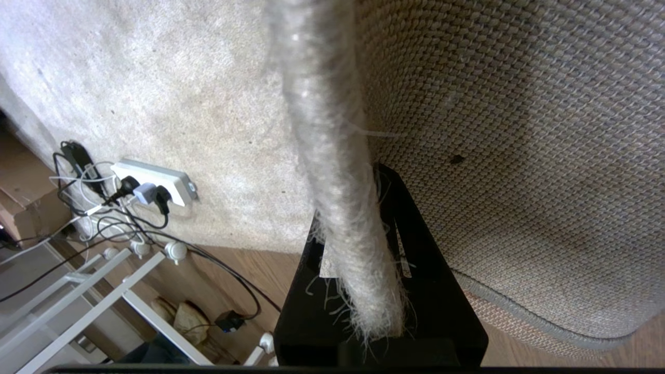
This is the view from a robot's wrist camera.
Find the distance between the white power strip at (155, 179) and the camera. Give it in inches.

approximately 23.1in

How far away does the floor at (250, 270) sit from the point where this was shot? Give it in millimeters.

approximately 727mm

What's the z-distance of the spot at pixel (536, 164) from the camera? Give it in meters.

approximately 0.164m

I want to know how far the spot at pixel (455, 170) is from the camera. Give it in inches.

approximately 7.0in

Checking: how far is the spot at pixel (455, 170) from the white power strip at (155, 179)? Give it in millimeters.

approximately 555mm

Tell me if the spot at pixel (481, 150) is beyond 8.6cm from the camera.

yes

